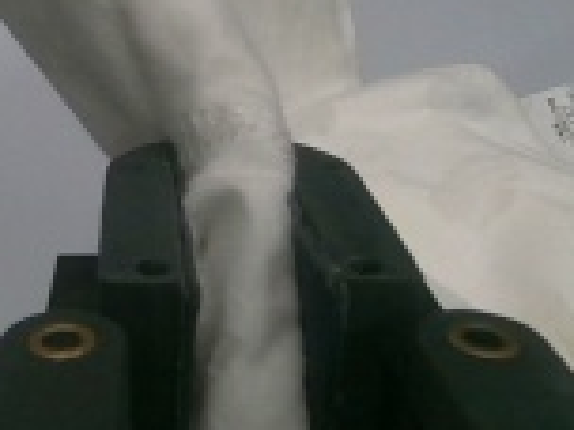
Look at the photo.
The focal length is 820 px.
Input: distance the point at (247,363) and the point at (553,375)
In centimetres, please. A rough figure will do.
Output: around 3 centimetres
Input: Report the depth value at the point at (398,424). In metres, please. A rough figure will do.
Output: around 0.08 metres
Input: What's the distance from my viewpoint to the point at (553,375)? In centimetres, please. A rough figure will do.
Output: around 7 centimetres
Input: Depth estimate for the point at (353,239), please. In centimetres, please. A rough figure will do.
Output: around 9 centimetres
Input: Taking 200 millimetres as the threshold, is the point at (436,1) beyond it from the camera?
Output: yep
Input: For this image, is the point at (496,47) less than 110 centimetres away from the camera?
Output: yep
